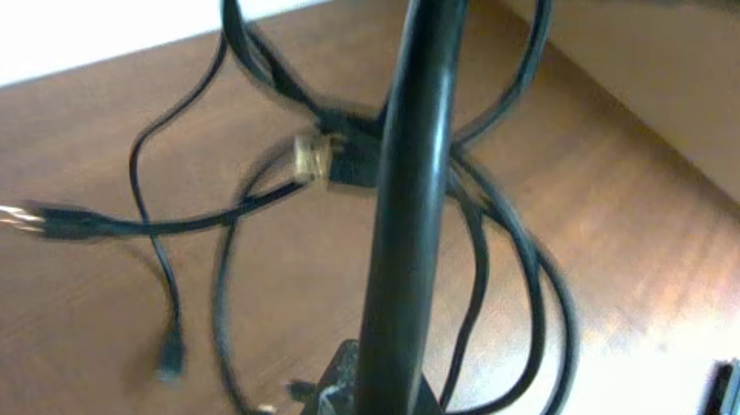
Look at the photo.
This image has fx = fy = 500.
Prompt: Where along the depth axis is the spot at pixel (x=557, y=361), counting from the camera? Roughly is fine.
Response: 0.54 m.

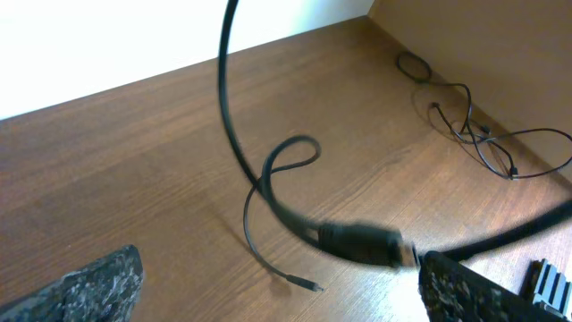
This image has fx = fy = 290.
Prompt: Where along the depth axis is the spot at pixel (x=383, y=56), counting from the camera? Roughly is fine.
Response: 0.86 m.

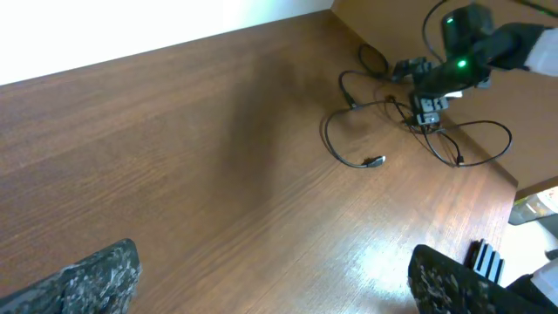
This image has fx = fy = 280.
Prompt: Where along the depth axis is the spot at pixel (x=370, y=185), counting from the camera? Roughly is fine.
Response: 0.60 m.

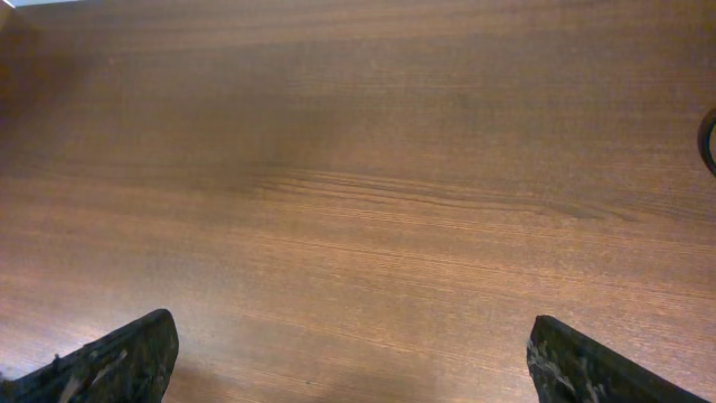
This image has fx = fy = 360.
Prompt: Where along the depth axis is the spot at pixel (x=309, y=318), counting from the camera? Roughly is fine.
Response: 0.46 m.

